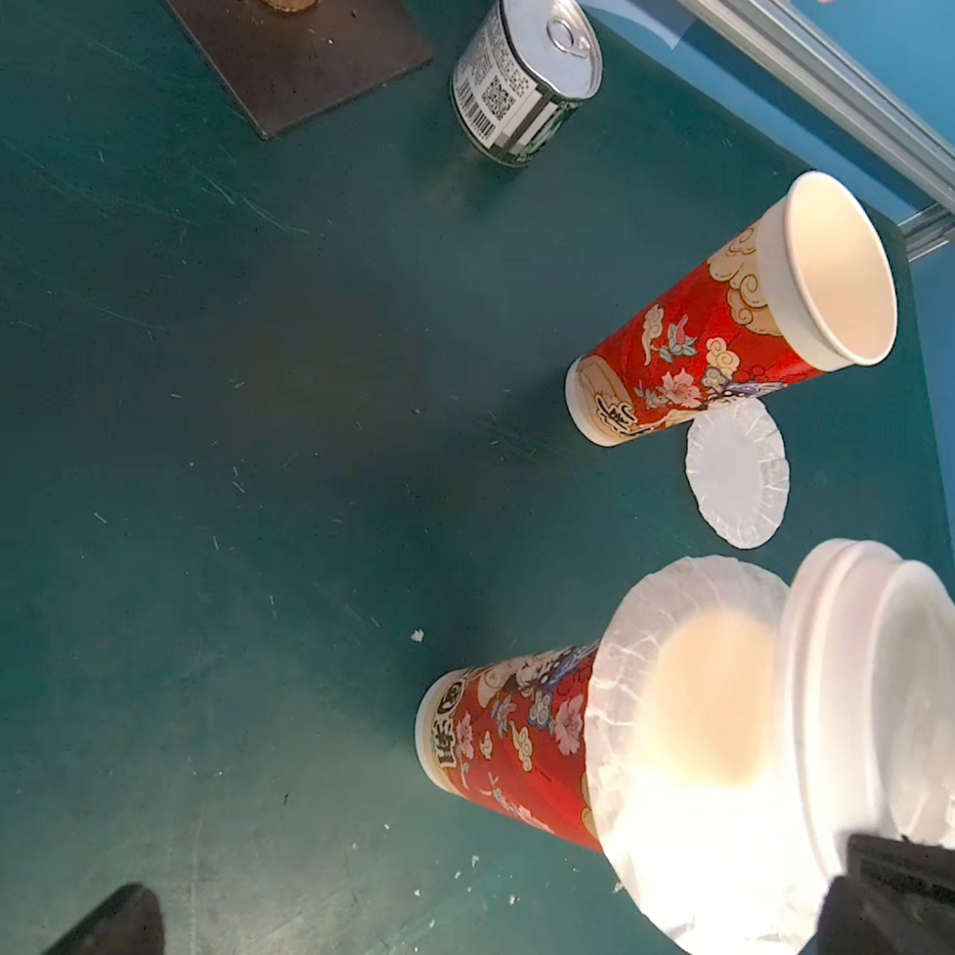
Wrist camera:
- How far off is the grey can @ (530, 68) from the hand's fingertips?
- About 40.4cm.
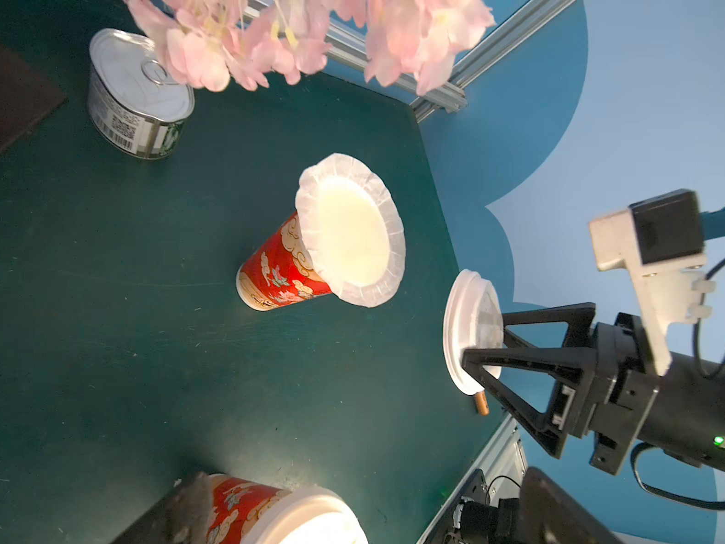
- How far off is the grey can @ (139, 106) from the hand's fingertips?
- About 32.1cm.
